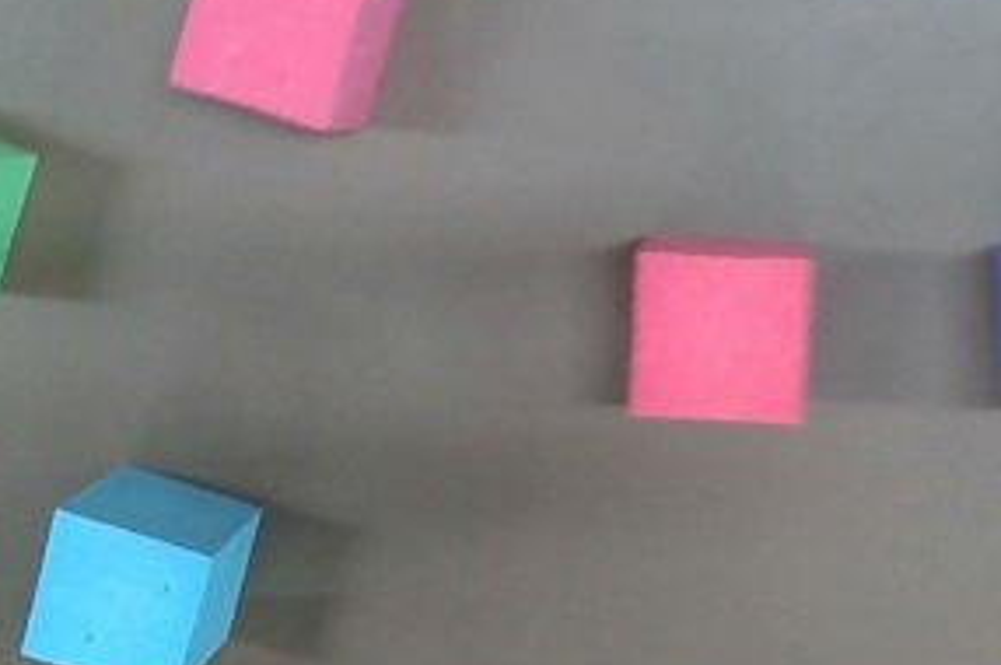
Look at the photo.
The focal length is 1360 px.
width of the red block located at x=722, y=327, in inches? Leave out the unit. 2.5
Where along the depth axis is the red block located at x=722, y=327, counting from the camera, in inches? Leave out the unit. 18.9
